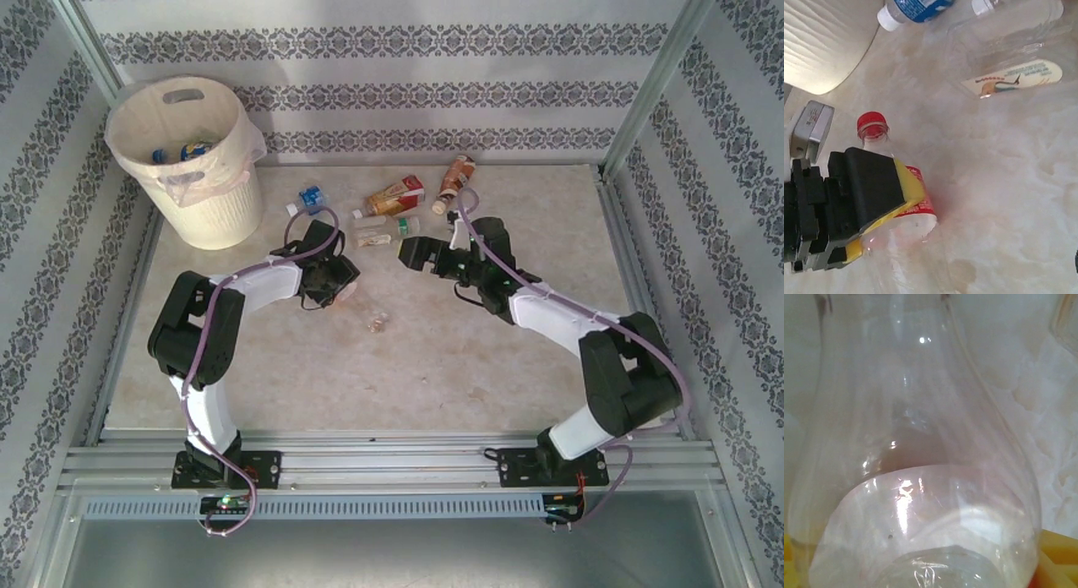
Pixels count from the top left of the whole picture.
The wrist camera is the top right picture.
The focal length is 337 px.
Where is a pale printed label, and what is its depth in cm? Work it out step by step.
Location: (1011, 73)
Opposite edges: (967, 87), (1060, 68)
Size in pixels = sqrt((1060 - 967)^2 + (87 - 68)^2) = 95 px
Real size ≈ 7.6 cm
Depth = focal length * real size / size in pixels = 337 * 7.6 / 95 = 27.0 cm
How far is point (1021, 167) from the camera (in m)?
0.257
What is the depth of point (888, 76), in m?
0.440
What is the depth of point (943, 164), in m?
0.315
